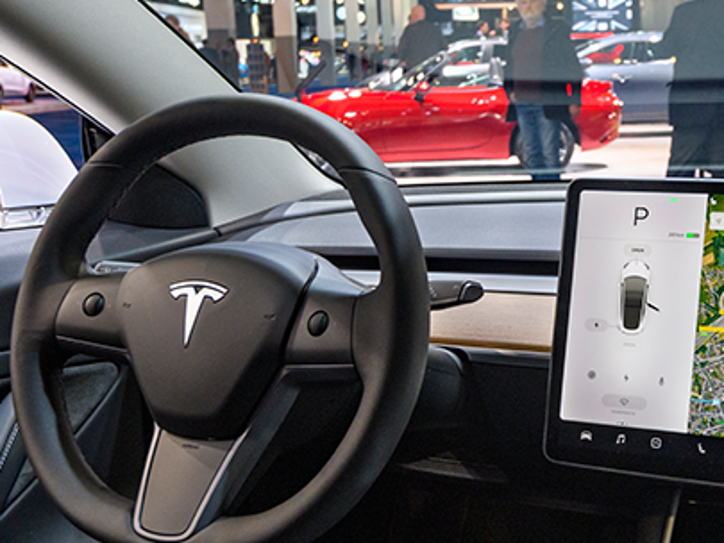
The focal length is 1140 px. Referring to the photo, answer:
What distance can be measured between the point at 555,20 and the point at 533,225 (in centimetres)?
351

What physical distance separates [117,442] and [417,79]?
3820mm

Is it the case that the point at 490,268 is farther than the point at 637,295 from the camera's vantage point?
Yes

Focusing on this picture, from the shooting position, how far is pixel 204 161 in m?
2.04

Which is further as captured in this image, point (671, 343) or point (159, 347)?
point (671, 343)

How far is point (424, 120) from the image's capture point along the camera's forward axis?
490 cm

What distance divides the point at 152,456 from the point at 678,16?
4859mm

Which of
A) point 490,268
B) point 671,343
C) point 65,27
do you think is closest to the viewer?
point 671,343

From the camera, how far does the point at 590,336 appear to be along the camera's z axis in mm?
1499

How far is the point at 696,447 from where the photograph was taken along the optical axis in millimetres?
1447

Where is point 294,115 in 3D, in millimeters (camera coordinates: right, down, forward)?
(-64, -153, 1164)

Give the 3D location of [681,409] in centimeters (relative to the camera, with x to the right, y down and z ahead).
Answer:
(42, 18, 145)

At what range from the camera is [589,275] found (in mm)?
1507

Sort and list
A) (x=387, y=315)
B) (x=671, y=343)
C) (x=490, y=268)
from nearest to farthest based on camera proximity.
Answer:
(x=387, y=315)
(x=671, y=343)
(x=490, y=268)

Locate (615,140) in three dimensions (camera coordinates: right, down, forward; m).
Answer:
(0.97, -0.51, 4.33)

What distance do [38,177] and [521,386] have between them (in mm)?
879

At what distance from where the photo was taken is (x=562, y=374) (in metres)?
1.53

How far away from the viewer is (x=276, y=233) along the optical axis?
87.5 inches

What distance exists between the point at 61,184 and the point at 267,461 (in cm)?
92

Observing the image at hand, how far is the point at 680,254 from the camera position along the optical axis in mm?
1447

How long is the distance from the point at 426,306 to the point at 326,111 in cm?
25

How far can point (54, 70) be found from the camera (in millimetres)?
1787

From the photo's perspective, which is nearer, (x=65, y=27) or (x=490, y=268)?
(x=65, y=27)
